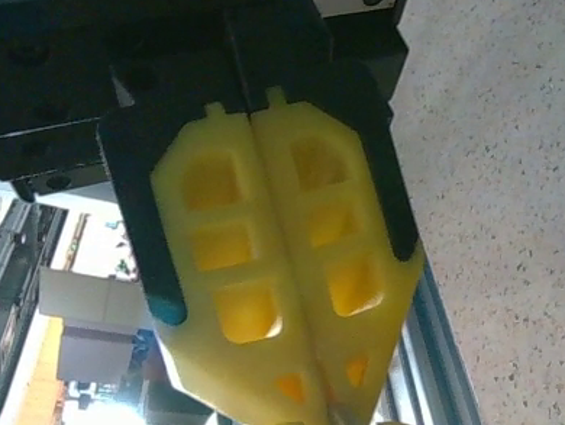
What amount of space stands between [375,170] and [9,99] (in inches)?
2.76

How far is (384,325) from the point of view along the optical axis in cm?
10.1

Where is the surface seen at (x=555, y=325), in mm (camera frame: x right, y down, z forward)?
(129, 53, 256)

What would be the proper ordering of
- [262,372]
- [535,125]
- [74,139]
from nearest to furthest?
1. [262,372]
2. [74,139]
3. [535,125]

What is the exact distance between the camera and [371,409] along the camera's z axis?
0.321 ft

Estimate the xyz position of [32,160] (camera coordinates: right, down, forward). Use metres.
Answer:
(-0.055, -0.011, 0.131)

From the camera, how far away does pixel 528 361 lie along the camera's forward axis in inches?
10.60

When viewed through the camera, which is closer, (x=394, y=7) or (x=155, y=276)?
(x=155, y=276)

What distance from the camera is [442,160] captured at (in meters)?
0.399

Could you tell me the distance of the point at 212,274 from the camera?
9.7 cm

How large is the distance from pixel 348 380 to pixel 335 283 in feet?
0.057

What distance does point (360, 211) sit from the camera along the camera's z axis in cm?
10.4

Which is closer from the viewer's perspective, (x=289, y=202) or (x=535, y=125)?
(x=289, y=202)

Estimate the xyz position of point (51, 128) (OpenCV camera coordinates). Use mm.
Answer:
(-48, -17, 122)

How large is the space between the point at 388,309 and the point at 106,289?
4.616 metres

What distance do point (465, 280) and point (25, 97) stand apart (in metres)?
0.284

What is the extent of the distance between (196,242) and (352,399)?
0.038m

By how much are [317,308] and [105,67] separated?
6.1cm

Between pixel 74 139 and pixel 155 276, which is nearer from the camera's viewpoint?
pixel 155 276

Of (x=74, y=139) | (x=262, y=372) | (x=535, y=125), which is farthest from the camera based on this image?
(x=535, y=125)

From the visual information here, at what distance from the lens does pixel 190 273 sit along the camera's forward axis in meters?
0.096

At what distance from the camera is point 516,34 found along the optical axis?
342mm

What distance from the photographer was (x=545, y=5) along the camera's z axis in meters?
0.319
